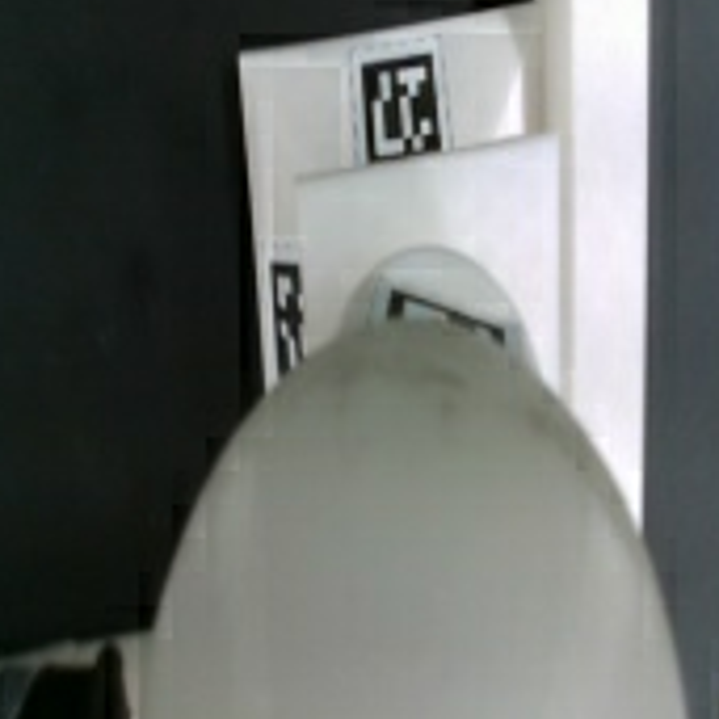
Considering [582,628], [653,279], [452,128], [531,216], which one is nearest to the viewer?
[582,628]

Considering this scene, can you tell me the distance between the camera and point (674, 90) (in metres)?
0.20

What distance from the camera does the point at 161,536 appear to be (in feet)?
0.69

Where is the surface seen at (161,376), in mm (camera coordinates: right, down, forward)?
(-60, 3, 204)

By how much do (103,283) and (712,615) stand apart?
0.688 ft

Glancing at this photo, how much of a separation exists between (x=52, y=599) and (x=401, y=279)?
14.4 cm

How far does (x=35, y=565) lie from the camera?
210mm

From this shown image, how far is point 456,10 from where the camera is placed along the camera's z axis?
19.5cm

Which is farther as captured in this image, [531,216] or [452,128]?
[452,128]

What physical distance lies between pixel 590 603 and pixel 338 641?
24 mm

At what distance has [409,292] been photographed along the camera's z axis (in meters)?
0.13

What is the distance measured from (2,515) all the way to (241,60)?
0.353 ft

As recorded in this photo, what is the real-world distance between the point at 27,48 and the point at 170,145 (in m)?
0.04

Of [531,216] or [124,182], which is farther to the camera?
[124,182]

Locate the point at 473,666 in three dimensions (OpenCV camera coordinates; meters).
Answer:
(0.011, 0.016, 0.062)

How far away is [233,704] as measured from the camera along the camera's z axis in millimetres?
65

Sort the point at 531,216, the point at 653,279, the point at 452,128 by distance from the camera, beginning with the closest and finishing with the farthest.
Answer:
the point at 531,216 → the point at 452,128 → the point at 653,279

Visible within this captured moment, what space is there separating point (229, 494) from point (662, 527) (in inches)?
7.59

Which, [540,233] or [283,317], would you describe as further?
[283,317]

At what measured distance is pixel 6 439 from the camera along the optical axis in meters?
0.20

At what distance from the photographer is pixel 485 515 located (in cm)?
6.3

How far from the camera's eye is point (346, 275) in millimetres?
141

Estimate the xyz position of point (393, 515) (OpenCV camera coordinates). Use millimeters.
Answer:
(3, 8, 64)
